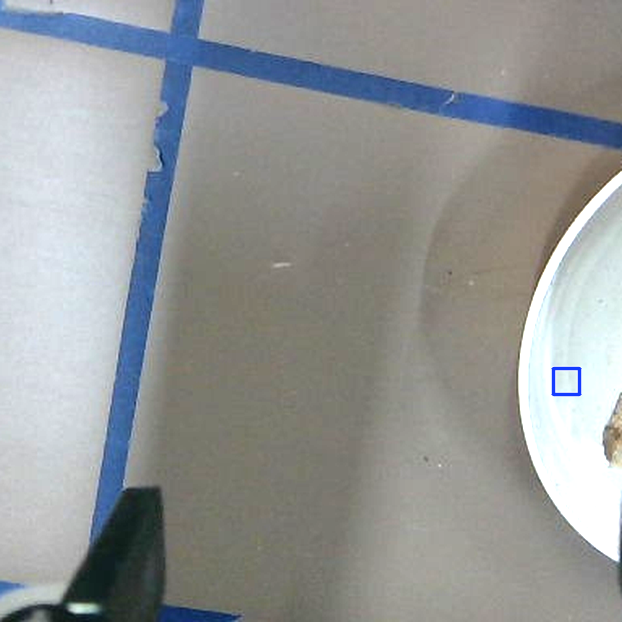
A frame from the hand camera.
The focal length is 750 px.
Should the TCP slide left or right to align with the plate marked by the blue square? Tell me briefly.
Pretty sure it's right.
